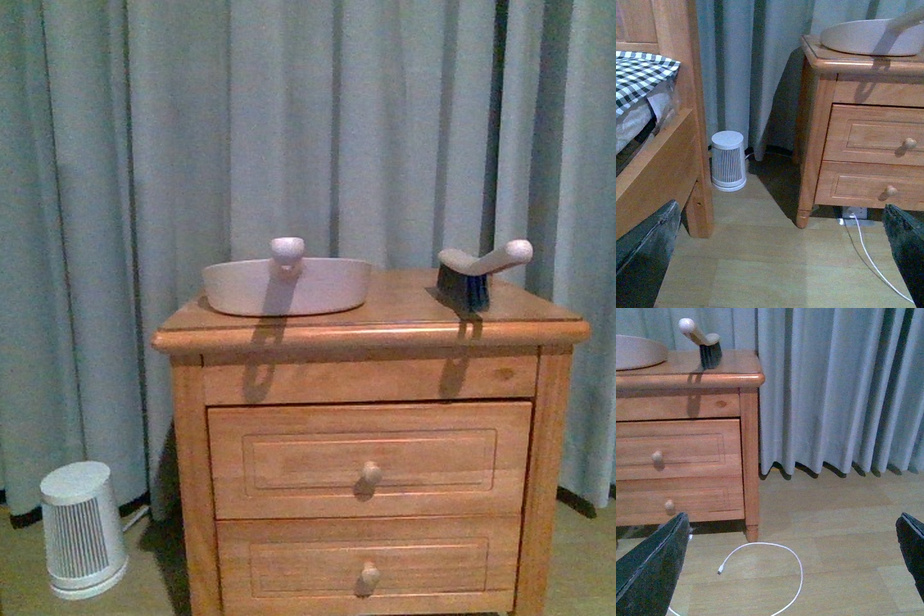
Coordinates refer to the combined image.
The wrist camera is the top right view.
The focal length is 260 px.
Checking: how far is the point at 878,102 from my camera right now?
Answer:
21.6 inches.
What depth would a depth sensor at the camera report for the point at 908,187?
Answer:
26.0 inches.
Which of the point at 866,179 and the point at 782,33 is at the greater distance from the camera?
Answer:
The point at 782,33.
Estimate depth: the point at 638,158.
Answer:
13.3 inches.
Quick one: depth of the point at 821,115?
Answer:
22.4 inches.
How far is it from the point at 782,33 over to the point at 821,115?
Answer:
16.3 inches.
Tell me how far into the scene the point at 674,209 sits, measured from the camera.
Answer:
3.7 inches.
